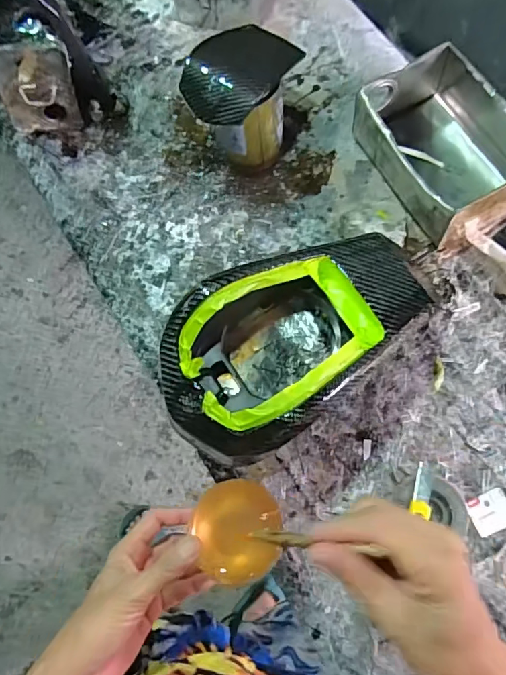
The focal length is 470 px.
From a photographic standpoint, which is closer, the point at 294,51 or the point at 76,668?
the point at 76,668

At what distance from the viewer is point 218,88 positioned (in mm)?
641

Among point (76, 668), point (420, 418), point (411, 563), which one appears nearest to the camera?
point (411, 563)

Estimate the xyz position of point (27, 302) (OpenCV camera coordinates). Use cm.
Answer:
(-69.9, -10.7, 146.7)

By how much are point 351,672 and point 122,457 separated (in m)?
0.93

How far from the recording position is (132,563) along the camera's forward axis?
0.38 metres

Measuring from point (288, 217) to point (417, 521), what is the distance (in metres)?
0.55

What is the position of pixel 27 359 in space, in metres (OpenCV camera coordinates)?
(-0.679, 0.068, 1.425)

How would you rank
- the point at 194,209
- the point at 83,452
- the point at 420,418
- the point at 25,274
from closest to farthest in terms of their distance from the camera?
1. the point at 420,418
2. the point at 194,209
3. the point at 83,452
4. the point at 25,274

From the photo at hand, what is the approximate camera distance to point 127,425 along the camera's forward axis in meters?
1.35

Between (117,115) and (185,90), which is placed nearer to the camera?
(185,90)

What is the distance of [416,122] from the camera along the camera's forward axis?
75.8cm

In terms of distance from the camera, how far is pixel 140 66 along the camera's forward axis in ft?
2.73

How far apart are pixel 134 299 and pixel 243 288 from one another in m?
0.30

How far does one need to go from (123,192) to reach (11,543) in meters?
1.04

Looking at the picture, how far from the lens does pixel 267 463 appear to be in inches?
24.31

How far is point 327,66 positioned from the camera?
806mm

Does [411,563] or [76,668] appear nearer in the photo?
[411,563]

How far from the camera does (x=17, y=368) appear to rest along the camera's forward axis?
1.42 metres

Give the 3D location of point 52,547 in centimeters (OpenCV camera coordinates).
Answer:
(-55.1, 57.6, 129.8)

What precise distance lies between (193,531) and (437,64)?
71.5 cm

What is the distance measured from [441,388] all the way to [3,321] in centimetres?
131.6

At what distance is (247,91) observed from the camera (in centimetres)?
63.8
